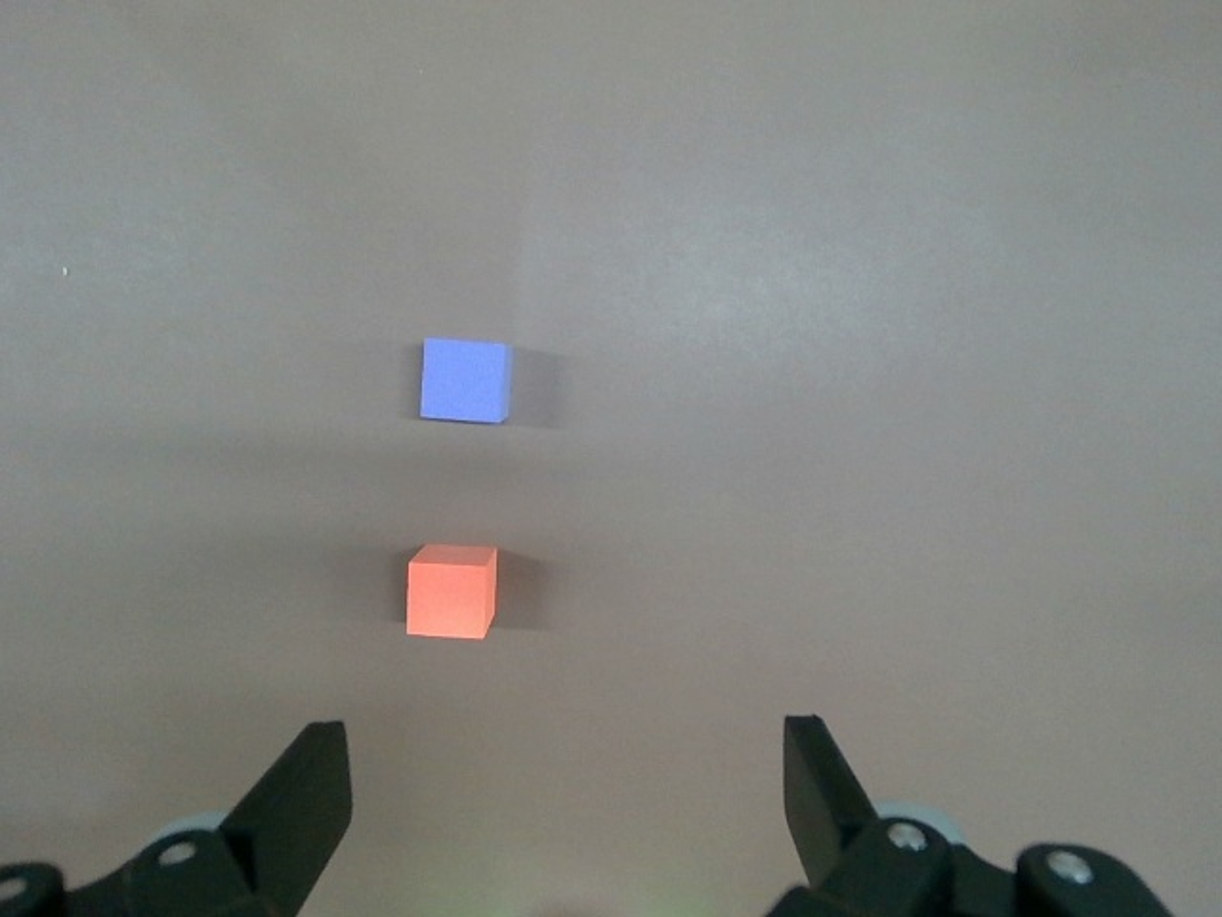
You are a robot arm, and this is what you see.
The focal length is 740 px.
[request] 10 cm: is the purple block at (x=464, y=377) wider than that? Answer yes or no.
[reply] no
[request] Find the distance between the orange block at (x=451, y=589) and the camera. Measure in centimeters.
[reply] 58.5 cm
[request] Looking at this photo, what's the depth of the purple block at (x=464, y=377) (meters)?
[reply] 0.557 m
